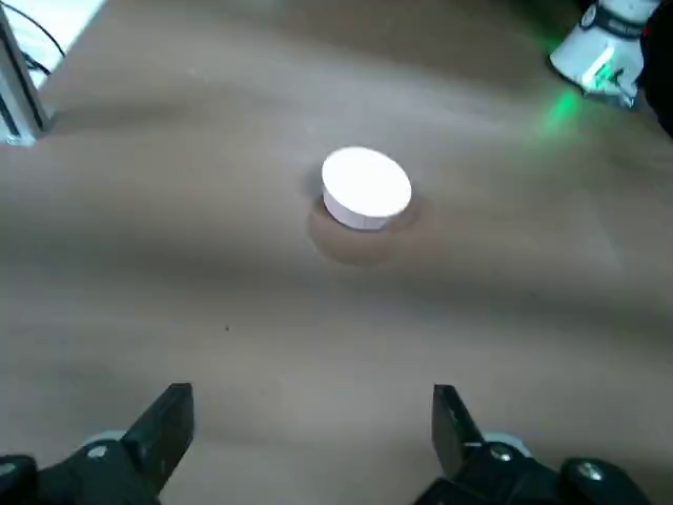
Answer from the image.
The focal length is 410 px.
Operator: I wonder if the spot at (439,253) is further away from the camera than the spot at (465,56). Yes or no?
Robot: no
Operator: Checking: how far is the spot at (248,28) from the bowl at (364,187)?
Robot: Around 0.439 metres.
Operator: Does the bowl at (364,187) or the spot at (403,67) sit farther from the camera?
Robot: The spot at (403,67) is the more distant one.
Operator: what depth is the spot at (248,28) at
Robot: The camera is 0.737 metres from the spot at (248,28).
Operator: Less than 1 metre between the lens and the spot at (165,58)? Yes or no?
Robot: yes
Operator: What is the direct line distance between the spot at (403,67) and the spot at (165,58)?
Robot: My estimate is 0.432 metres.
